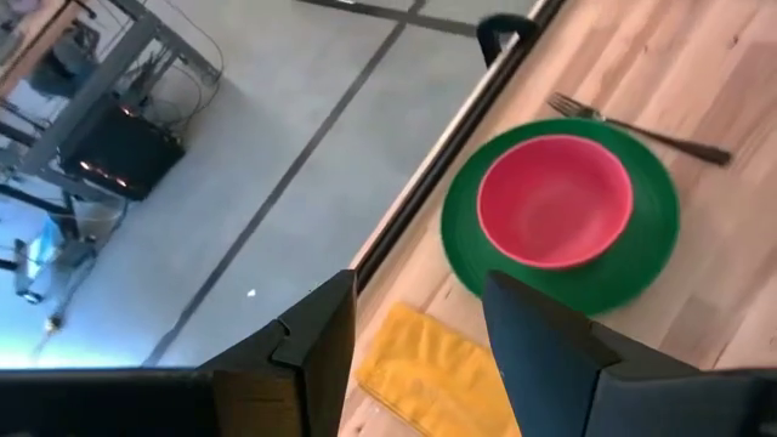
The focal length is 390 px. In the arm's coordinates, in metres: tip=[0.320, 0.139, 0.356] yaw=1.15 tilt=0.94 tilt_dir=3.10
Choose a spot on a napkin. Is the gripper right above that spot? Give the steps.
Napkin: at (427, 363)
Going straight down, the gripper lands at: (563, 393)
Error right in the picture ≈ -0.138 m
Error up in the picture ≈ 0.037 m
Picture right, in the arm's axes = (cos(yaw), sin(yaw)) = (cos(1.15), sin(1.15)) = (0.408, 0.913)
Picture up, in the arm's axes = (-sin(yaw), cos(yaw)) = (-0.913, 0.408)
Move = error right × picture right + error up × picture up = -0.138 × (0.408, 0.913) + 0.037 × (-0.913, 0.408) = (-0.090, -0.111) m
Goal = tip + move = (0.320, 0.139) + (-0.090, -0.111) = (0.230, 0.028) m
Length of the move = √((-0.090)² + (-0.111)²) = 0.143 m
Lined up (within 0.02 m)? 0.143 ≥ 0.02, so no
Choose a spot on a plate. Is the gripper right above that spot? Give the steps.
Plate: at (651, 262)
Going straight down, the gripper lands at: (563, 393)
Error right in the picture ≈ 0.105 m
Error up in the picture ≈ 0.113 m
Picture right, in the arm's axes = (cos(yaw), sin(yaw)) = (cos(1.15), sin(1.15)) = (0.408, 0.913)
Picture up, in the arm's axes = (-sin(yaw), cos(yaw)) = (-0.913, 0.408)
Move = error right × picture right + error up × picture up = 0.105 × (0.408, 0.913) + 0.113 × (-0.913, 0.408) = (-0.060, 0.142) m
Goal = tip + move = (0.320, 0.139) + (-0.060, 0.142) = (0.260, 0.281) m
Length of the move = √((-0.060)² + 0.142²) = 0.154 m
Lined up (within 0.02 m)? 0.154 ≥ 0.02, so no
